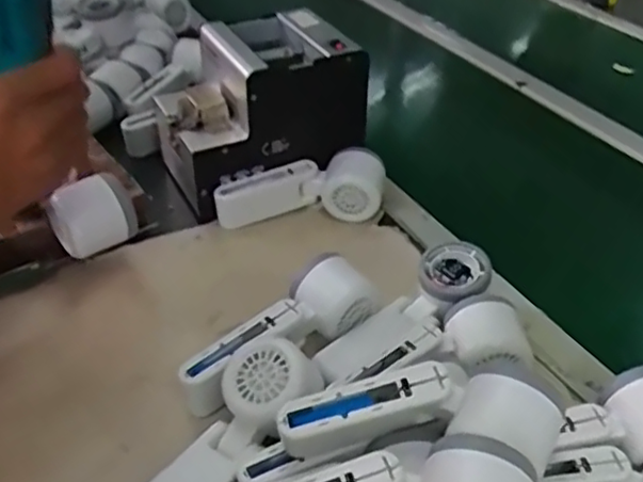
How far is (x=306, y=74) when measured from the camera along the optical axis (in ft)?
1.894

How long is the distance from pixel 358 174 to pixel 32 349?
0.301 m

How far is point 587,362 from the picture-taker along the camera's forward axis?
0.504m

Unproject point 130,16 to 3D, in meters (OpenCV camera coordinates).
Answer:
(-0.205, -0.241, 0.727)

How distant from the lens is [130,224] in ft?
1.800

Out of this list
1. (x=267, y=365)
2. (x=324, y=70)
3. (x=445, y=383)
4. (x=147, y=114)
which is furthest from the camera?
(x=147, y=114)

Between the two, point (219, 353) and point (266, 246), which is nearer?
point (219, 353)

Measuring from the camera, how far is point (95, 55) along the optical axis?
0.672 meters

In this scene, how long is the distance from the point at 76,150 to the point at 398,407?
10.16 inches

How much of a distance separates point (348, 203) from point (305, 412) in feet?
0.900

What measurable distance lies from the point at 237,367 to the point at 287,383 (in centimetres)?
3.6

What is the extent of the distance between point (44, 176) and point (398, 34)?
1.105 meters

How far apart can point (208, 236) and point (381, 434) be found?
0.905 ft

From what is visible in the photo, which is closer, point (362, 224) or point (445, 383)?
point (445, 383)

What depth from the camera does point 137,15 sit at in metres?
0.741

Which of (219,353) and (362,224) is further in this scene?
(362,224)

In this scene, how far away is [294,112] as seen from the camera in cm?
58.9

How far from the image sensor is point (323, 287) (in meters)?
0.501

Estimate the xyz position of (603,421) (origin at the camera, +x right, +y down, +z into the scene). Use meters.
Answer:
(0.180, 0.116, 0.418)

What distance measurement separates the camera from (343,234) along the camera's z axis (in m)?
0.634

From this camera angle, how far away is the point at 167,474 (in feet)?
1.316

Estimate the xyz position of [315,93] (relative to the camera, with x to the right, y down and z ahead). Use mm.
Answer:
(-5, -130, 589)

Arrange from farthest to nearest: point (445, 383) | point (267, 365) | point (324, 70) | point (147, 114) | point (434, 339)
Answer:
point (147, 114), point (324, 70), point (434, 339), point (267, 365), point (445, 383)
